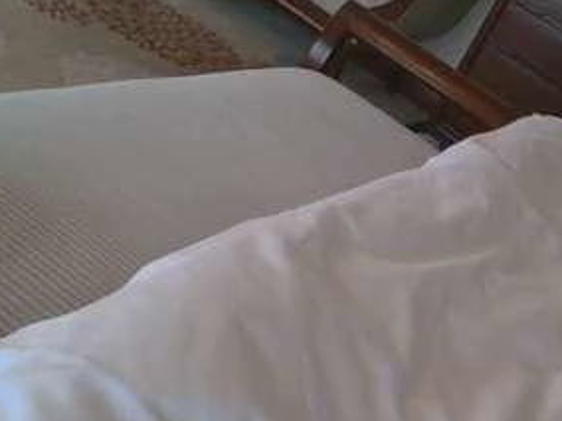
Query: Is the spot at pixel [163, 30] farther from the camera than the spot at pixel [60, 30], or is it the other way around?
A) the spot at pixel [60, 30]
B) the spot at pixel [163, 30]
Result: B
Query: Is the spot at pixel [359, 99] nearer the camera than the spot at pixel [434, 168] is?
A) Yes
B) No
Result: B
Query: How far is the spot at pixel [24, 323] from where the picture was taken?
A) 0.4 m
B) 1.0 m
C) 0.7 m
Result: C
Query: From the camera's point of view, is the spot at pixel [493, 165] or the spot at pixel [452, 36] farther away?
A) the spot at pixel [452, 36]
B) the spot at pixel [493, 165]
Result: A
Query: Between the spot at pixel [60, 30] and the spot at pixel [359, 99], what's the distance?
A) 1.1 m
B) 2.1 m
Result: A
